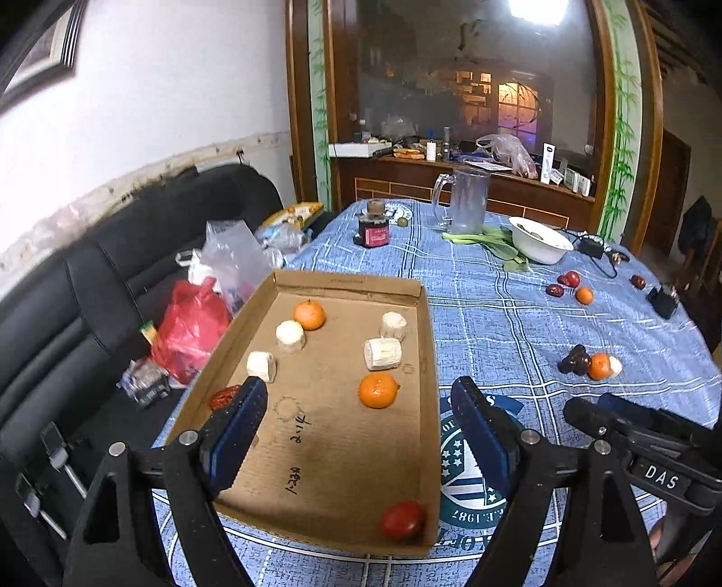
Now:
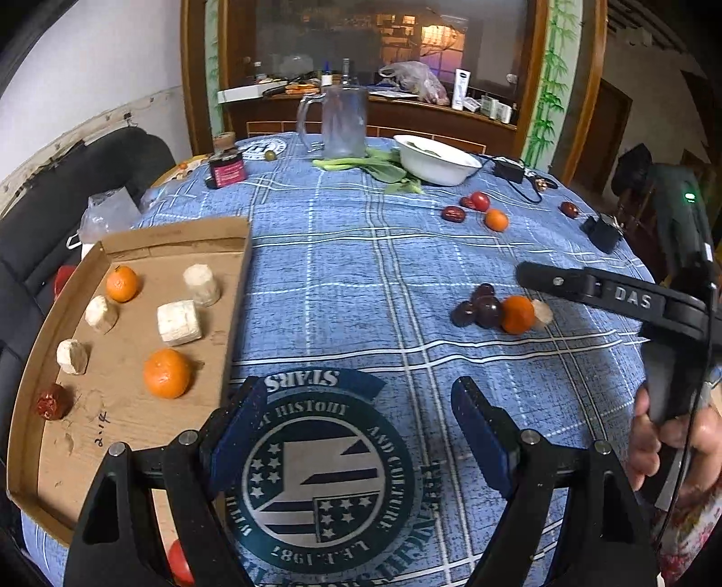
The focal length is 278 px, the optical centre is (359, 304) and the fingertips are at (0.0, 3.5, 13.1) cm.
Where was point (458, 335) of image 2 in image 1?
[563, 378]
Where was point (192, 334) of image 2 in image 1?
[394, 363]
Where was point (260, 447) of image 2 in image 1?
[448, 442]
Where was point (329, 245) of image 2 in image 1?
[475, 310]
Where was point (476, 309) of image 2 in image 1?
[575, 360]
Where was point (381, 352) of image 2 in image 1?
[519, 386]
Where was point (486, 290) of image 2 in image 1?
[580, 349]
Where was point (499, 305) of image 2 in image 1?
[589, 359]
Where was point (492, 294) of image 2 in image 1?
[584, 352]
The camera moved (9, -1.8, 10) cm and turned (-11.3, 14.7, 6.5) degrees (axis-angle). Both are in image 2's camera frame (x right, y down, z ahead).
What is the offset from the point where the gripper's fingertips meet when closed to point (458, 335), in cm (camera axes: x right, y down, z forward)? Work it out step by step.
Same point in image 1: (563, 378)
Lens distortion: too large to triangulate
Depth by eye: about 21.4 cm
Right of the camera: about 8.0 cm
Down from the camera: about 2.5 cm
Offset = (right, down, depth) - fingertips = (8.0, 2.5, 21.4) - (0.0, 3.5, 13.1) = (8.0, -1.0, 8.3) cm
Is that point where the fingertips would close? no
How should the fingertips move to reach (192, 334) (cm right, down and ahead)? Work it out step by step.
Same point in image 1: (394, 363)
Lens distortion: too large to triangulate
Depth by eye: about 17.4 cm
Right of the camera: about -12.1 cm
Down from the camera: about 2.2 cm
Offset = (right, down, depth) - fingertips = (-12.1, 2.2, 17.4) - (0.0, 3.5, 13.1) = (-12.1, -1.3, 4.3) cm
Is that point where the fingertips would close? no
